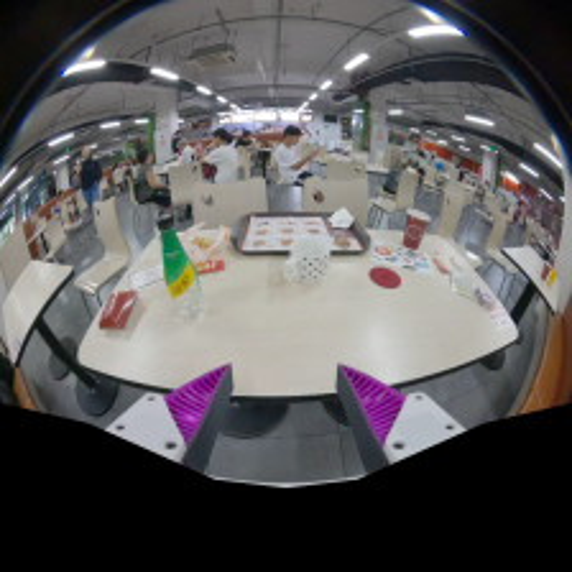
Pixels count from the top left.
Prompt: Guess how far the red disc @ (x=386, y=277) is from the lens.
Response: Approximately 55 cm

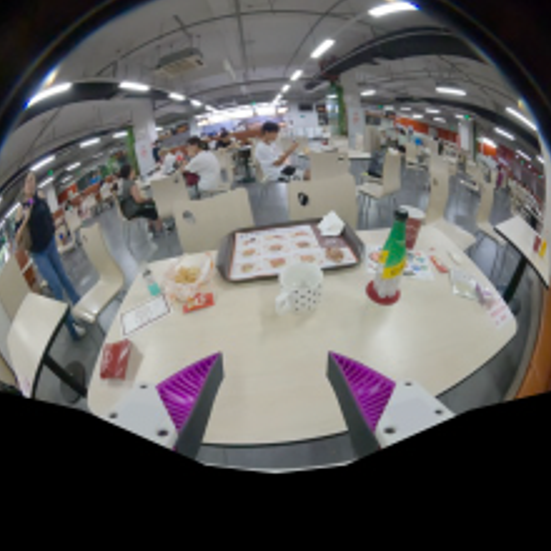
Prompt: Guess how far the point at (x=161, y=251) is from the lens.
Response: Approximately 239 cm

